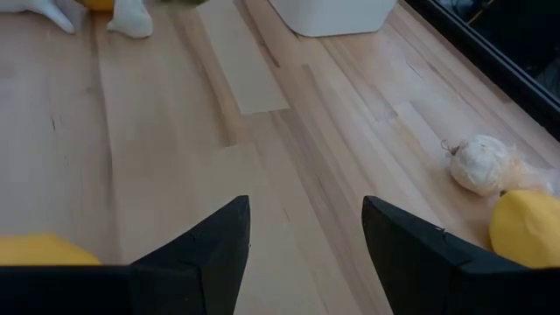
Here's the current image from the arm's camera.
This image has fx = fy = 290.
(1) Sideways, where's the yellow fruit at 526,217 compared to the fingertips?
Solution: 135 mm right
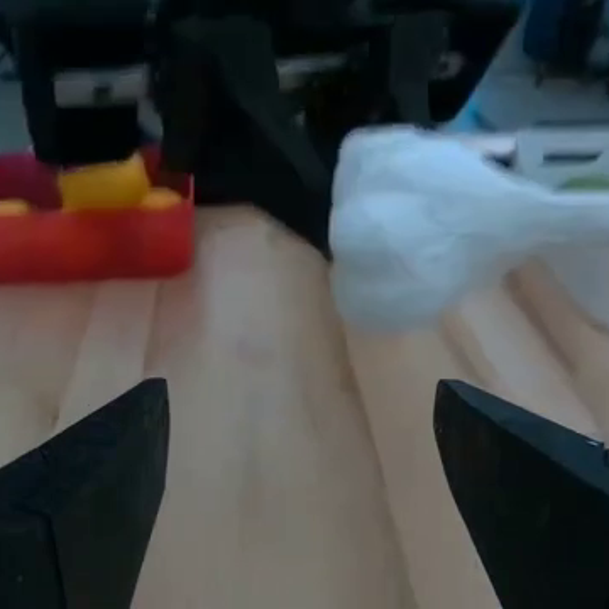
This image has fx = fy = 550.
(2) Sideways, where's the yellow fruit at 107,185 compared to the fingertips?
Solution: 123 mm left
